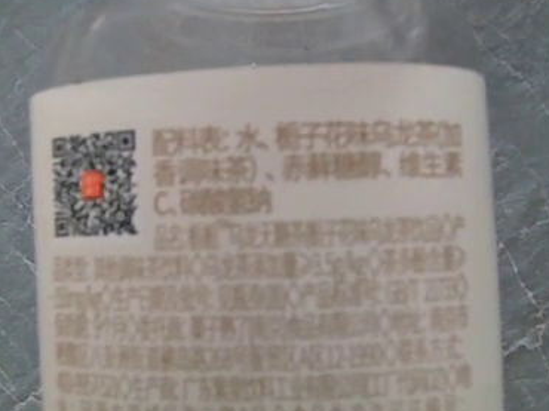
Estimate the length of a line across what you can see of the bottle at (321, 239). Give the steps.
Actual span ~ 4.4 cm
Endpoints: (37, 250), (493, 233)
Span in the image = sqrt((493 - 37)**2 + (250 - 233)**2) = 456 px
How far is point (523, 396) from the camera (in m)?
0.112
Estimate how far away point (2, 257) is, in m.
0.128
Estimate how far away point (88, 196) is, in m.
0.052
